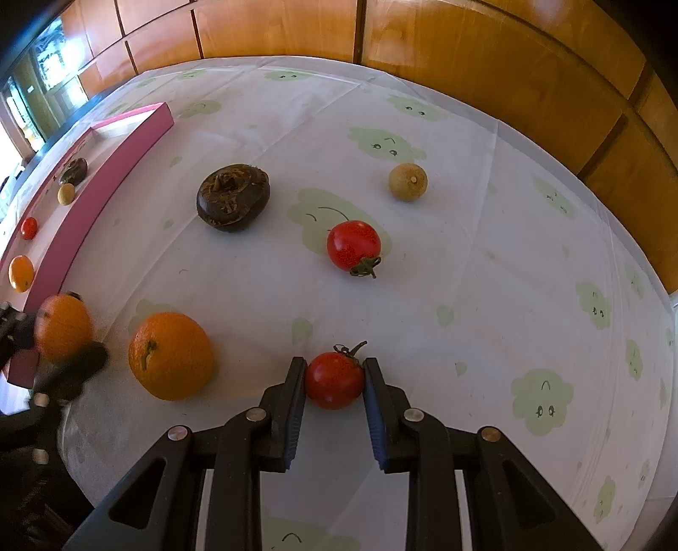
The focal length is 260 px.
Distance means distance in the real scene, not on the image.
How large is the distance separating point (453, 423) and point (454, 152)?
215mm

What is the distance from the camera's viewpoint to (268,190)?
14.3 centimetres

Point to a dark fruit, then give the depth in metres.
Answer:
(233, 197), 0.132 metres

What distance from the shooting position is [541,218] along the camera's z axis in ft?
0.563

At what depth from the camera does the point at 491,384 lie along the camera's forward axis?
121 mm

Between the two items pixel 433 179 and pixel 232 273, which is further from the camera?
pixel 433 179

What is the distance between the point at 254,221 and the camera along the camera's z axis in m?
0.152

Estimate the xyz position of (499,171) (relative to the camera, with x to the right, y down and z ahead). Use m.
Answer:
(0.155, -0.116, 0.188)

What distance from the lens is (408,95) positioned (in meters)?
0.231

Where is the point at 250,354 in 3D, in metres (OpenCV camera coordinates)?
(-0.042, 0.029, 0.123)

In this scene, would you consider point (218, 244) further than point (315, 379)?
Yes

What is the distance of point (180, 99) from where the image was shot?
22.6 cm

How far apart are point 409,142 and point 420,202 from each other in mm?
75

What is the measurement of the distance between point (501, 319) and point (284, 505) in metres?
0.159

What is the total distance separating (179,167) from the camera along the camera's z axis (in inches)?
6.68

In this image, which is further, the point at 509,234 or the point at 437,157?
the point at 437,157

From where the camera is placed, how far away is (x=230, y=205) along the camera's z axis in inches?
5.21

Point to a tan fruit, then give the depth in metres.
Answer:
(408, 181), 0.148 metres

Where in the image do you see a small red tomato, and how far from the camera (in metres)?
[335,379], 0.103 metres

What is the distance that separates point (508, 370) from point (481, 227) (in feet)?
0.327
